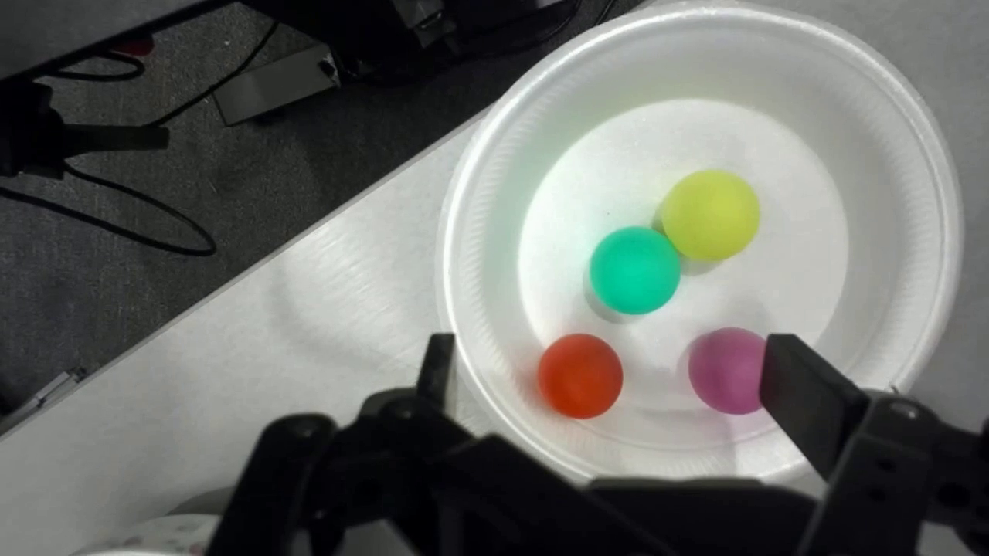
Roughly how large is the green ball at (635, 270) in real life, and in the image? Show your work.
Real span ≈ 3.8 cm
Opposite edges: (589, 270), (679, 270)
Apparent span = 679 − 589 = 90 px
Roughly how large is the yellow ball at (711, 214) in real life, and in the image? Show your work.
Real span ≈ 3.8 cm
Opposite edges: (677, 249), (744, 181)
Apparent span = √((744 − 677)² + (249 − 181)²) = 95 px
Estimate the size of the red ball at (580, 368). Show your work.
Real span ≈ 3.8 cm
Opposite edges: (580, 333), (580, 418)
Apparent span = 418 − 333 = 85 px
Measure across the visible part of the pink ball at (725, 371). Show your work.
Real span ≈ 3.8 cm
Opposite edges: (723, 412), (728, 328)
Apparent span = √((728 − 723)² + (412 − 328)²) = 84 px
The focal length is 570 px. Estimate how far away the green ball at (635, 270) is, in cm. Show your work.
Depth = focal length × real span ÷ apparent span = 570 × 3.8 ÷ 90 = 24.1 cm
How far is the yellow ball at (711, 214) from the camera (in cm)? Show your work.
Depth = focal length × real span ÷ apparent span = 570 × 3.8 ÷ 95 = 22.8 cm
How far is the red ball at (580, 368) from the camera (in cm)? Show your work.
Depth = focal length × real span ÷ apparent span = 570 × 3.8 ÷ 85 = 25.5 cm
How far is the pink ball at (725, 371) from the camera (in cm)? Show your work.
Depth = focal length × real span ÷ apparent span = 570 × 3.8 ÷ 84 = 25.8 cm
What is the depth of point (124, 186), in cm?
110.4
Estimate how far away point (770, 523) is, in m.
0.087
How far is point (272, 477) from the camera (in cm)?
9.5
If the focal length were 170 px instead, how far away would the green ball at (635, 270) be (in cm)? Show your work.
Depth = focal length × real span ÷ apparent span = 170 × 3.8 ÷ 90 = 7.2 cm
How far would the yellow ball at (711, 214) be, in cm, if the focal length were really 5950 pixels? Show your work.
Depth = focal length × real span ÷ apparent span = 5950 × 3.8 ÷ 95 = 238.0 cm
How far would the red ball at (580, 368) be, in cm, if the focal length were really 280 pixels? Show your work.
Depth = focal length × real span ÷ apparent span = 280 × 3.8 ÷ 85 = 12.5 cm
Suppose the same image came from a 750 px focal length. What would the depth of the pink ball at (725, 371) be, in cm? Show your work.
Depth = focal length × real span ÷ apparent span = 750 × 3.8 ÷ 84 = 33.9 cm
